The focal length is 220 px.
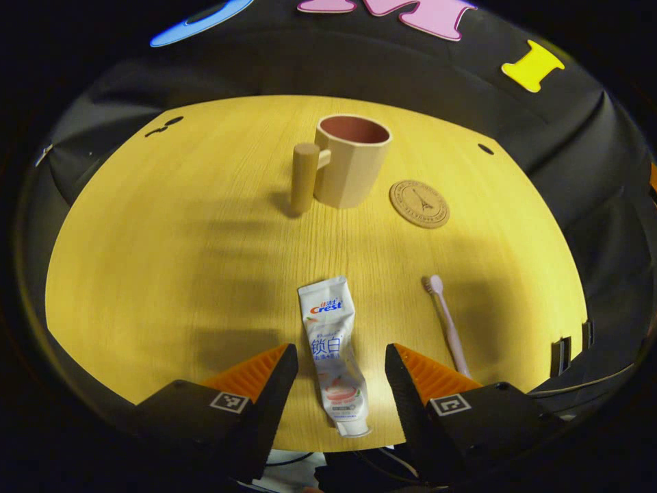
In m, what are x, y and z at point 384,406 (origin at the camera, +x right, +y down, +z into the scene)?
(0.048, 0.165, 0.144)

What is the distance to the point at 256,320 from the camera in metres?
0.178

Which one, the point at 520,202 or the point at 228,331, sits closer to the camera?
the point at 228,331

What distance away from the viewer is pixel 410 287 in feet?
0.688

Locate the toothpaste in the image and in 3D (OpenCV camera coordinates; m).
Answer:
(332,352), at (0.002, 0.095, 0.154)

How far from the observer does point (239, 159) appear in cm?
28.6

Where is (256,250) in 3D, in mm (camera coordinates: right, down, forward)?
(-72, 4, 214)

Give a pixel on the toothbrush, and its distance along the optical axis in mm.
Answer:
(454, 341), 175 mm

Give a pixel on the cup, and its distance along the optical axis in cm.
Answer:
(351, 160), 18.7 cm

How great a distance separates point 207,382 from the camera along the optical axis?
0.078 meters

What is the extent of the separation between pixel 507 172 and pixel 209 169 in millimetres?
646

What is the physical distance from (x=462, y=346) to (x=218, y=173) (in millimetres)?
389

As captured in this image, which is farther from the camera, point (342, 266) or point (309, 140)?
point (309, 140)

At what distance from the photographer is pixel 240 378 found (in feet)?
0.290

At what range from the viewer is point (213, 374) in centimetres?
14.5

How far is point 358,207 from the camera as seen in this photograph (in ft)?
0.841

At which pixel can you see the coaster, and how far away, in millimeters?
[419,204], 267 millimeters

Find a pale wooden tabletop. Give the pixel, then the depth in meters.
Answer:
(168,246), 0.203 meters

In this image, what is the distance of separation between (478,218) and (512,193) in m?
0.204

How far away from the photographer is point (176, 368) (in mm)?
140

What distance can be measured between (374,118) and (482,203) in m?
0.309

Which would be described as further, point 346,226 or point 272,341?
point 346,226
